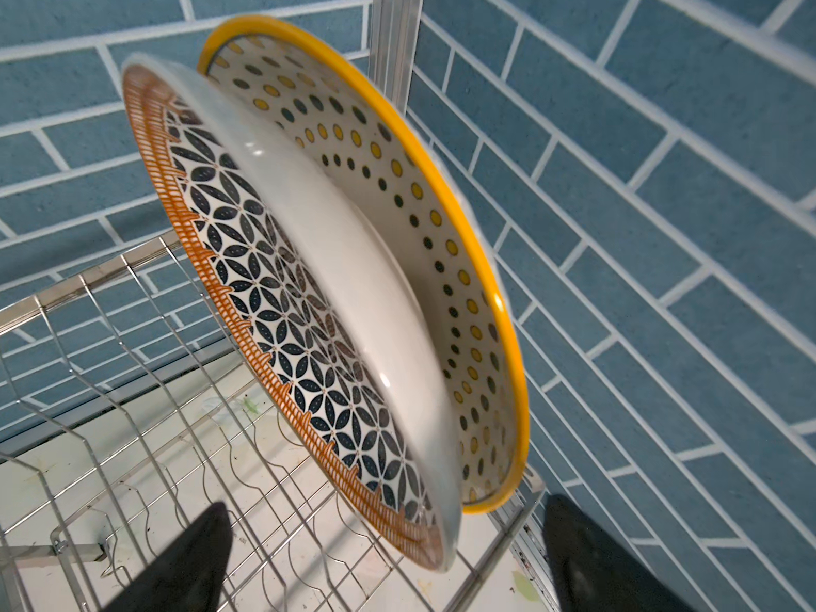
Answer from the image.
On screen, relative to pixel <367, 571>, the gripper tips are higher.
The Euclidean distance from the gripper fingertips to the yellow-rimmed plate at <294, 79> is 0.121 m.
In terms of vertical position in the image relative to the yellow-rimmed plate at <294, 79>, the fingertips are further down.
